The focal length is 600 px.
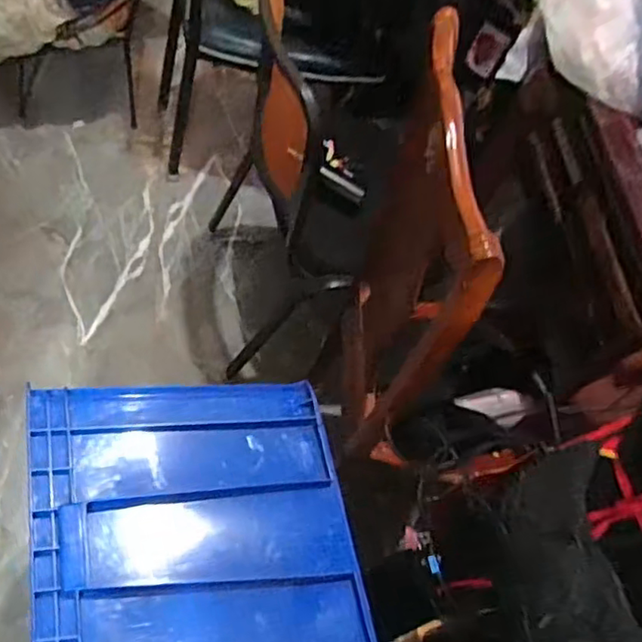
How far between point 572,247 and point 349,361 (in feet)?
1.414

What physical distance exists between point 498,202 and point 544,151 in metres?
0.280

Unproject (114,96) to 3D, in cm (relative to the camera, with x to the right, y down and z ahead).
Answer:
(-71.0, -73.2, 211.6)

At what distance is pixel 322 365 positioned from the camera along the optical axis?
151.8 cm

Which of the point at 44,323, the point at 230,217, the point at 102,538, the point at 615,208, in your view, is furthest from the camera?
the point at 230,217

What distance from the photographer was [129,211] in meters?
2.010

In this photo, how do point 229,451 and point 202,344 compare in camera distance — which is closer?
point 229,451

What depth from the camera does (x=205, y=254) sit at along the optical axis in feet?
6.425

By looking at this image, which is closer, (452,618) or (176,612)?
(176,612)

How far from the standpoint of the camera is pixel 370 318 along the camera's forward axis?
1261mm

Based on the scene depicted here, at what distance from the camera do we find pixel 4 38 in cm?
170.8

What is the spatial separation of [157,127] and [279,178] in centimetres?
110.1

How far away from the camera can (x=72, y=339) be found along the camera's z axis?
1586 mm

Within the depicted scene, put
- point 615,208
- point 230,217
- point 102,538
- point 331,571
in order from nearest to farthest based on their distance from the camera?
point 102,538
point 331,571
point 615,208
point 230,217

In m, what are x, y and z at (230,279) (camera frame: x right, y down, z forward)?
(-0.295, -0.117, 1.928)

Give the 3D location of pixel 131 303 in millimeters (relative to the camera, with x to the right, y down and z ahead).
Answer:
(-555, -49, 1729)

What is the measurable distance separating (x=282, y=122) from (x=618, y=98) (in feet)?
2.125

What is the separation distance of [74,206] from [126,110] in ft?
1.461

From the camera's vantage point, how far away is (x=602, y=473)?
727mm

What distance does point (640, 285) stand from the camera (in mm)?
1013

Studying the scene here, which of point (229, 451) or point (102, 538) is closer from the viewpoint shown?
point (102, 538)

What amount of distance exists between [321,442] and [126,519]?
0.969 feet

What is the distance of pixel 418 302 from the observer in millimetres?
966
